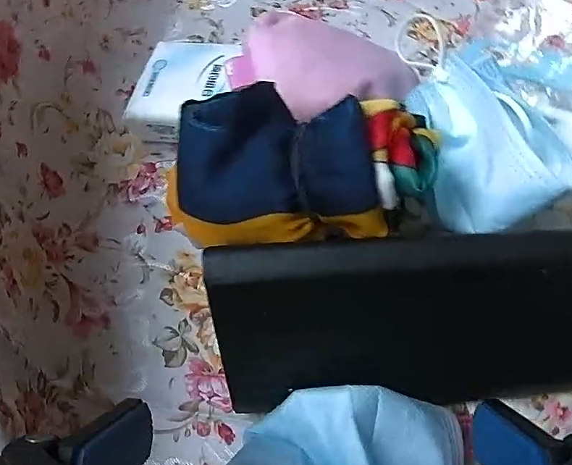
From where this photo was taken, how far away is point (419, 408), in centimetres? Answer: 17.3 centimeters.
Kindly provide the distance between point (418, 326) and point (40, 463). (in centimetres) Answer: 12.5 centimeters.
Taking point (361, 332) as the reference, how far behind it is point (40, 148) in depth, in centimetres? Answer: 6.4 centimeters.
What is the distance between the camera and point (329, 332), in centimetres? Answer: 17.4 centimeters.
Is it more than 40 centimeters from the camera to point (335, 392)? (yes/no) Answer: No.
